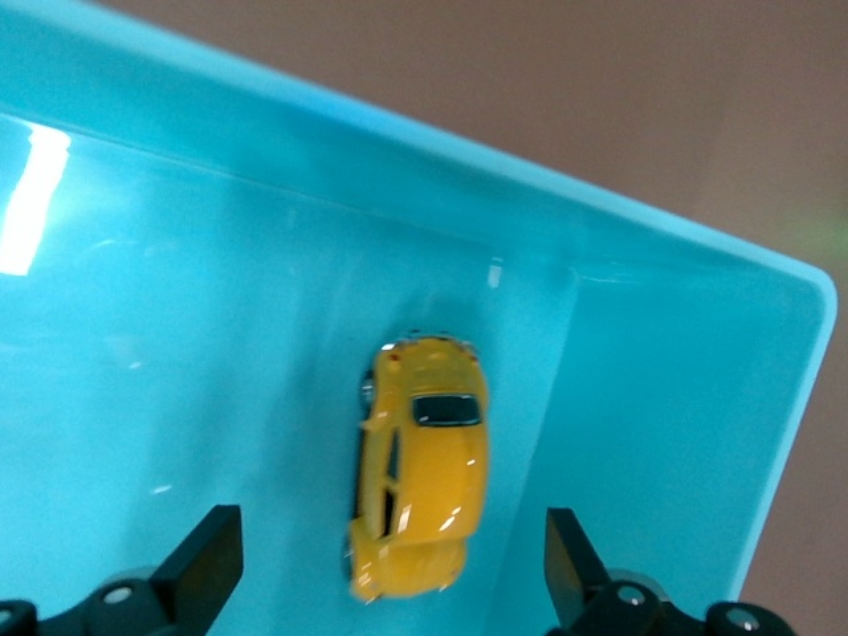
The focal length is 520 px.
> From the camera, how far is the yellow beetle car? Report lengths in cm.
approximately 17.4cm
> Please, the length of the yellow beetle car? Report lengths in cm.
approximately 9.9cm
